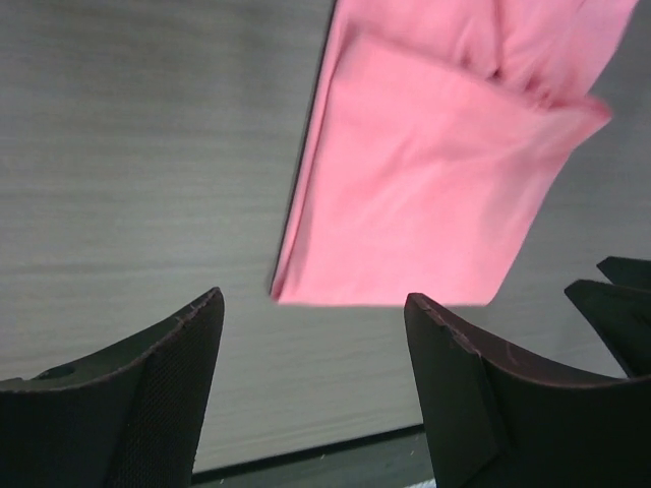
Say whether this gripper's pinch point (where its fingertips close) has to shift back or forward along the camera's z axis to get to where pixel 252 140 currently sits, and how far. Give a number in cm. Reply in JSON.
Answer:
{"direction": "forward", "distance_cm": 9.4}

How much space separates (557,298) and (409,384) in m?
0.19

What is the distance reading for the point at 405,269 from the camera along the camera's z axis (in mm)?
332

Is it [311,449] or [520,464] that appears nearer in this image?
[520,464]

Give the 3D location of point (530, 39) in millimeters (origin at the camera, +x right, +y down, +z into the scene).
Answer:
(138, -140, 266)

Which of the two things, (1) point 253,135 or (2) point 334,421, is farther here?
(2) point 334,421

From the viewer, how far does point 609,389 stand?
4.5cm

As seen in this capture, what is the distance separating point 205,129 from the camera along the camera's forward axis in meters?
0.23

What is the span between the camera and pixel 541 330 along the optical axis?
1.524 ft

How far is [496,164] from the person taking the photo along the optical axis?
311mm

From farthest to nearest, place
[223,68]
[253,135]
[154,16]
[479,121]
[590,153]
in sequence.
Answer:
1. [590,153]
2. [479,121]
3. [253,135]
4. [223,68]
5. [154,16]

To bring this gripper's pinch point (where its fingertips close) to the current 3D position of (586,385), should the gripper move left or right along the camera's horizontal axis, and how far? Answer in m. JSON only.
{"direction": "right", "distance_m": 0.037}

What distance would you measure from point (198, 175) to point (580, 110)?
0.916 feet

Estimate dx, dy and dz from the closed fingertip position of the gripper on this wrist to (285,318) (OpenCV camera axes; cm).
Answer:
(-3.0, 4.0, 17.2)

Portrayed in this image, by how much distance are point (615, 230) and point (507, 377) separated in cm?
44.6

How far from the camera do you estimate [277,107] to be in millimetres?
239

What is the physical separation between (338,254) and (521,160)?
0.547 feet

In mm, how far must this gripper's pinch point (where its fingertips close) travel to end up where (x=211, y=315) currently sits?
40

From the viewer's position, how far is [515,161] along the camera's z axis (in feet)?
1.04

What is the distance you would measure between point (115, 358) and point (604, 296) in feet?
0.82

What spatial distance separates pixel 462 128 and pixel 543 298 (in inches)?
9.74

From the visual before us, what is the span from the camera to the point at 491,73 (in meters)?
0.27

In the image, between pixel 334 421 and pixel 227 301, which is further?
pixel 334 421

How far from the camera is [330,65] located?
0.770 ft

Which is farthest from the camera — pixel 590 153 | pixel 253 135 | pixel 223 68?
pixel 590 153

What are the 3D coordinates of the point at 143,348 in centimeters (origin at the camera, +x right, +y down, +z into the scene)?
(-4.0, 2.2, 8.6)

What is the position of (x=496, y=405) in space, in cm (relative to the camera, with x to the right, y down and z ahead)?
(3.2, 3.0, 7.4)
